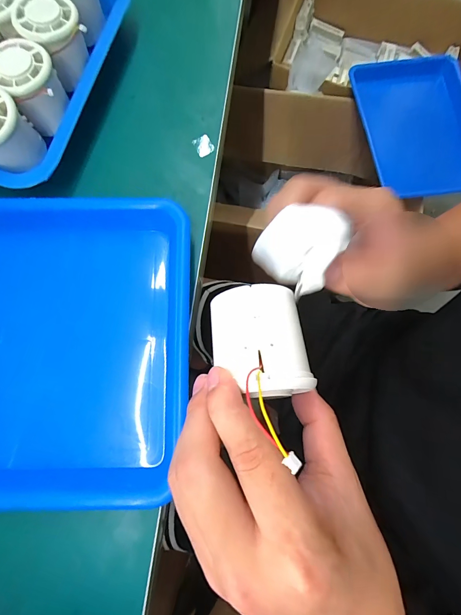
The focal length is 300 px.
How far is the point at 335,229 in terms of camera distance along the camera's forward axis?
0.150m

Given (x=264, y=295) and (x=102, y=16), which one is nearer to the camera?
(x=264, y=295)

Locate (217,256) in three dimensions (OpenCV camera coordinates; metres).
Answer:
(-0.030, -0.116, 0.670)

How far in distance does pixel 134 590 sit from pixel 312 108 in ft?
2.996

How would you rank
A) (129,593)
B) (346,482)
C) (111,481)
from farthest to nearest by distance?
(129,593), (111,481), (346,482)

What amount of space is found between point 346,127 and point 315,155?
0.089 meters

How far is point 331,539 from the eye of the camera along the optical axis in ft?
0.395

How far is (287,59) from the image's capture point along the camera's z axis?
81.9 centimetres

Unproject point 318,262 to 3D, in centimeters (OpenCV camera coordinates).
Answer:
(4.5, -2.4, 15.6)

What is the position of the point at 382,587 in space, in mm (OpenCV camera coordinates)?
(64, 117, 131)

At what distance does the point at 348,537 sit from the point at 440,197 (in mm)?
685

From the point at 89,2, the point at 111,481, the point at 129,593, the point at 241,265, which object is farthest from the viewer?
the point at 241,265

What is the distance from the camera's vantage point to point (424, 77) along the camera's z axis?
690mm

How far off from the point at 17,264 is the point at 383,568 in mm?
335

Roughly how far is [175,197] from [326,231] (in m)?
0.196

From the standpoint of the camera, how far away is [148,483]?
0.773 ft

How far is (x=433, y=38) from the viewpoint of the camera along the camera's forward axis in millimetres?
879

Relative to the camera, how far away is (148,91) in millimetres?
347

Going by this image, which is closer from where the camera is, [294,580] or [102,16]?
[294,580]

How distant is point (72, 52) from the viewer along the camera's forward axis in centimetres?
27.6

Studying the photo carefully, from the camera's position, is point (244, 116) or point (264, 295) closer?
point (264, 295)

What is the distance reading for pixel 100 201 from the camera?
264mm

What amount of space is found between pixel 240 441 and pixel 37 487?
19.8 centimetres
